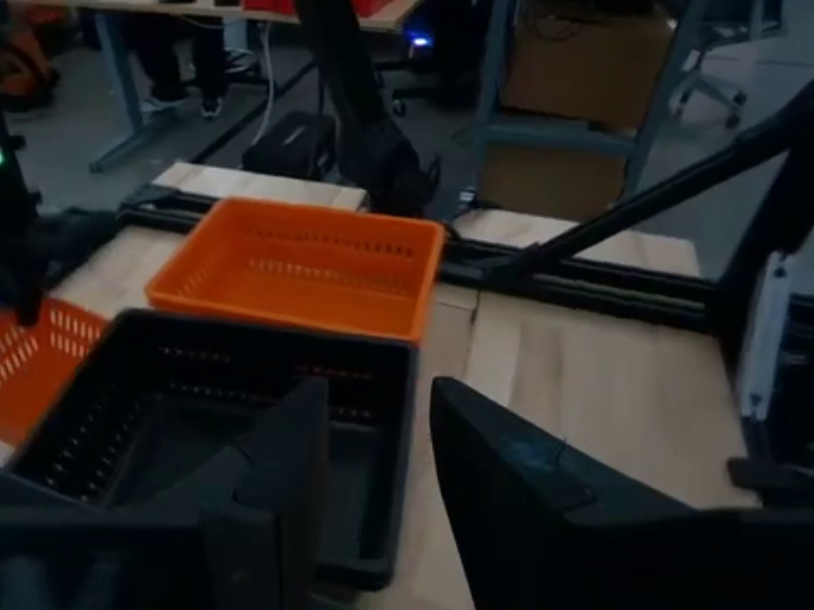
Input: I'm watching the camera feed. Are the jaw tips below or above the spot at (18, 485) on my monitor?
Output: Above.
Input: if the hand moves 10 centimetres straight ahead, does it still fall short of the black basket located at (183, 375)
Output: Yes.
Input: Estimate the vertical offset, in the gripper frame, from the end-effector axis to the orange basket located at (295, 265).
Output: 4.8 centimetres down.
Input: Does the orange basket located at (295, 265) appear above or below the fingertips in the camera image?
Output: Above.
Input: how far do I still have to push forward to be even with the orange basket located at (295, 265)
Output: Approximately 28.3 centimetres.
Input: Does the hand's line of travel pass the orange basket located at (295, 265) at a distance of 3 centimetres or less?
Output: No.
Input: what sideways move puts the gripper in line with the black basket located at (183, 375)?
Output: 9.5 centimetres left.
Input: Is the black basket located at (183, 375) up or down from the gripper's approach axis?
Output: Down.
